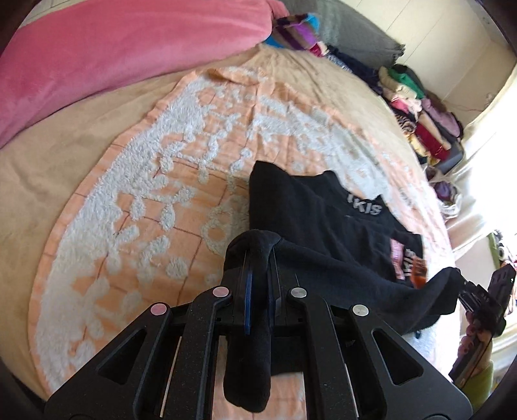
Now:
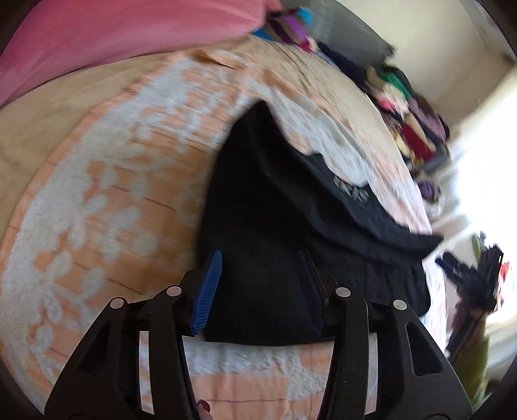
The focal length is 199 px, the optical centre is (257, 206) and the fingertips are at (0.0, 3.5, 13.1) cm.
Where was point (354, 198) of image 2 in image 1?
[367, 212]
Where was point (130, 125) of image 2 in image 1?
[152, 156]
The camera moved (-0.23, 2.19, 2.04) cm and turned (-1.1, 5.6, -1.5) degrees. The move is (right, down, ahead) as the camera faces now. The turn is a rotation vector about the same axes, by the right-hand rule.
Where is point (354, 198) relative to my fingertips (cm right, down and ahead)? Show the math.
Same point in image 1: (367, 212)
Lens distortion: too large to triangulate
Depth by eye ≈ 28.2 cm
Right of the camera ≈ 14.9 cm
Down from the camera ≈ -1.2 cm
Offset = (right, down, depth) - fingertips = (14.9, -1.2, 28.2) - (0.0, 3.5, 13.1) = (14.9, -4.7, 15.1) cm
Between the fingers? no
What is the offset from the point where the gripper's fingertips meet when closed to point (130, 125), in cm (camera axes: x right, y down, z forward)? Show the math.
Same point in image 1: (152, 156)
Lens distortion: too large to triangulate
Depth by eye ≈ 17.2 cm
Right of the camera ≈ -13.9 cm
Down from the camera ≈ -8.8 cm
Offset = (right, down, depth) - fingertips = (-13.9, -8.8, 17.2) - (0.0, 3.5, 13.1) = (-13.9, -12.3, 4.1) cm
Between the fingers? no
